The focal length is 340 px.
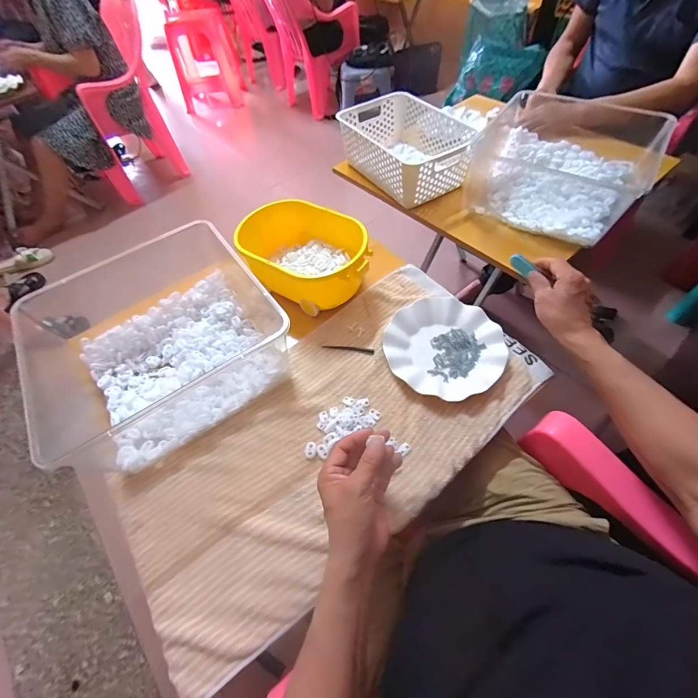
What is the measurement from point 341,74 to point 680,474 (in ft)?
7.65

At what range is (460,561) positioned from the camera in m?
0.40

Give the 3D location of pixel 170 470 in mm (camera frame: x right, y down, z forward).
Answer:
(-248, 168, 475)

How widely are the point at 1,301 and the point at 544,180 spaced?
6.367 ft

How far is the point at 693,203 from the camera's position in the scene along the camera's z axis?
1.21 metres

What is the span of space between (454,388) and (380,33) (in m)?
2.40

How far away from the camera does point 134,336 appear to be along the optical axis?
1.895ft

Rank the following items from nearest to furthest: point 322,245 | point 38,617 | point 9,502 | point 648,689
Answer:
point 648,689 → point 322,245 → point 38,617 → point 9,502

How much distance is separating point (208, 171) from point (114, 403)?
2000 mm

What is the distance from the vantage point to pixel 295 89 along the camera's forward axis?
7.719ft

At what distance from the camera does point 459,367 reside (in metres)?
0.52

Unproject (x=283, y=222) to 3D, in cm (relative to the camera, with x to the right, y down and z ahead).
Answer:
(-12.7, -24.4, 66.1)

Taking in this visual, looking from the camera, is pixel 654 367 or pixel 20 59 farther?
pixel 20 59

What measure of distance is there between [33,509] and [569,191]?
5.174 ft

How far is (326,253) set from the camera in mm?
648

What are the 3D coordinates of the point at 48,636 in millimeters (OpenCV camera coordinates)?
(-690, 660, 787)

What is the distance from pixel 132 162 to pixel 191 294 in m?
2.18

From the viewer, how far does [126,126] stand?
1635 millimetres

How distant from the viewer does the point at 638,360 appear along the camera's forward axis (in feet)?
3.76

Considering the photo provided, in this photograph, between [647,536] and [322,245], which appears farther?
[322,245]

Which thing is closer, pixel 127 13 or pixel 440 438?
pixel 440 438

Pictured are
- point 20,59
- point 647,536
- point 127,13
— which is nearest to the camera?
point 647,536

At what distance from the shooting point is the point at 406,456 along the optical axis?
0.47 m
